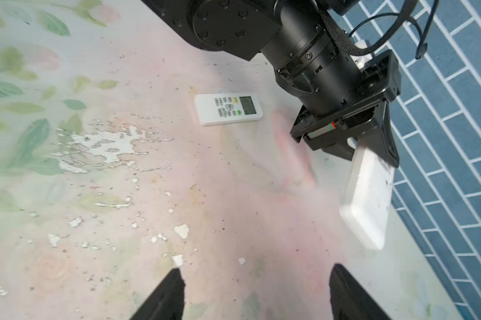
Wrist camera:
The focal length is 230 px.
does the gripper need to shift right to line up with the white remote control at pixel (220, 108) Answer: No.
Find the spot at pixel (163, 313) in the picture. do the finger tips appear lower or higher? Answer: Higher.
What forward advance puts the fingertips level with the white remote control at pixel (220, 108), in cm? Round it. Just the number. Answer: 34
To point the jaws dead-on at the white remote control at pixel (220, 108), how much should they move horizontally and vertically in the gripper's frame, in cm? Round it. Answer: left 6, down 4
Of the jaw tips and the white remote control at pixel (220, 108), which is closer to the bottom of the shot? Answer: The jaw tips.
